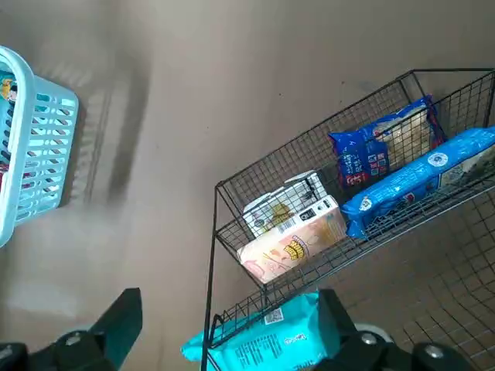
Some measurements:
The forward distance from the fingertips along the gripper's axis to the teal snack bag at (x=284, y=340) is 6.7 cm.
To line up on the teal snack bag at (x=284, y=340), the camera view shows the gripper should go down.
The lateral move that lines the hand up with the teal snack bag at (x=284, y=340) is 3.6 cm to the right.
